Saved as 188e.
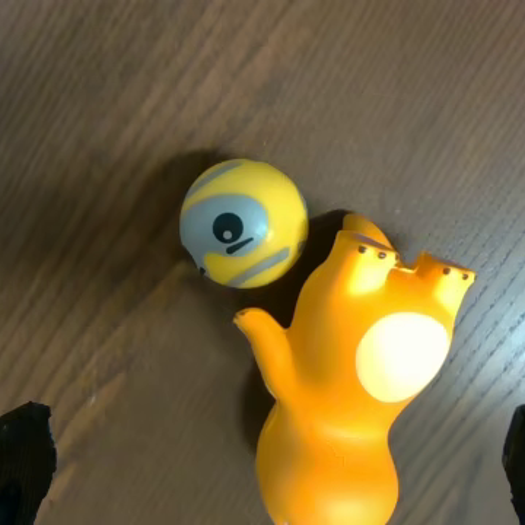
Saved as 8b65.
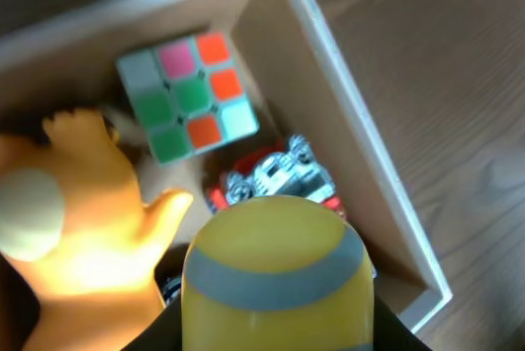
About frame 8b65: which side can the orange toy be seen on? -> Left
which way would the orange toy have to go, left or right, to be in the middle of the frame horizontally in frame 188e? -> Left
